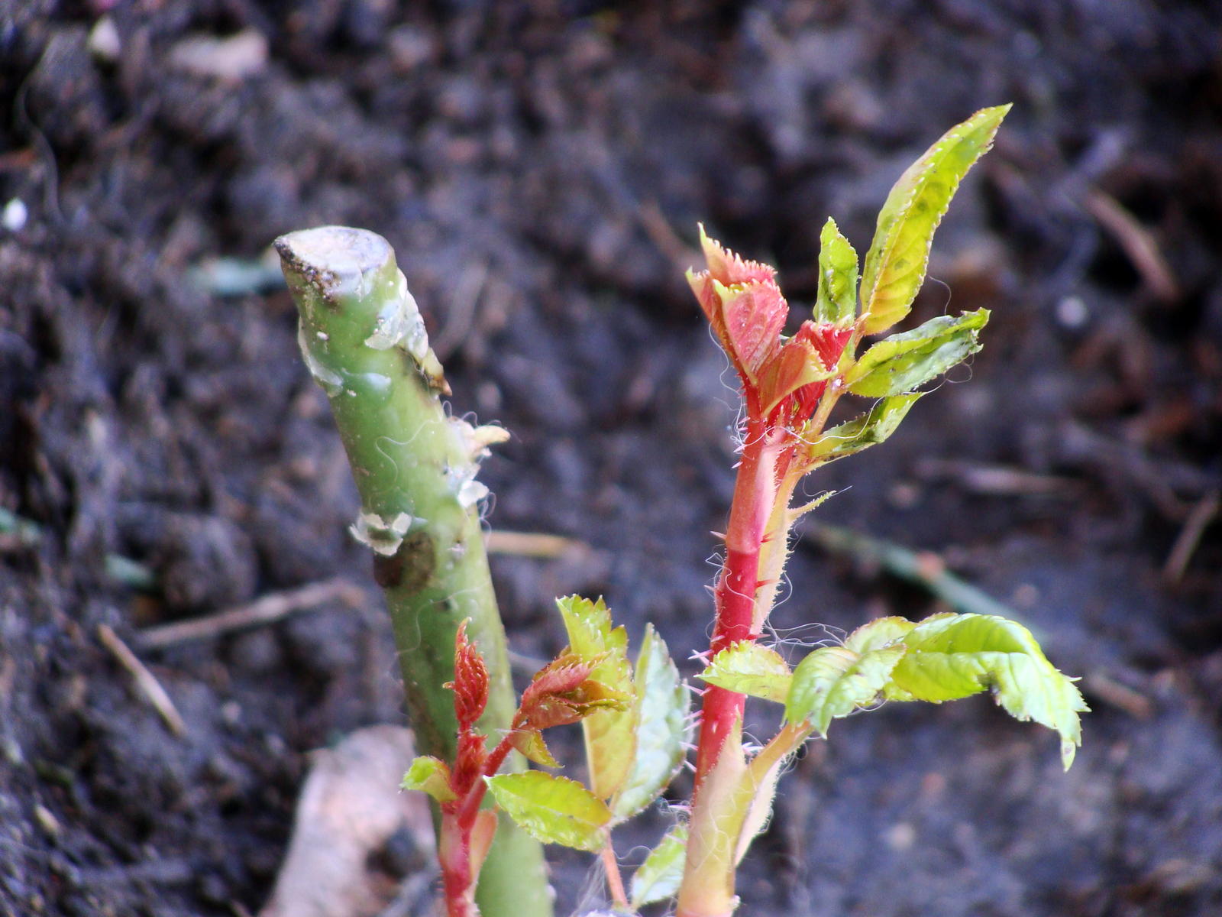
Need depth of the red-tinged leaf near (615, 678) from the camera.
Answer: Roughly 6.8 inches.
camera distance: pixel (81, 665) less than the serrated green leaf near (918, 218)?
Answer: Nope
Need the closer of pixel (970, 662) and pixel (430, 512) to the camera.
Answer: Pixel (970, 662) is the nearer one.
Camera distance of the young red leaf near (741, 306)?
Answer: About 6.2 inches.
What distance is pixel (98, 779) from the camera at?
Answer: It's 9.2 inches away.
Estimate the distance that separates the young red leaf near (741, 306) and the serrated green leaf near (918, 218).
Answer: Best guess: 0.8 inches.
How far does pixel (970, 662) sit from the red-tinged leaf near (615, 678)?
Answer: approx 1.5 inches
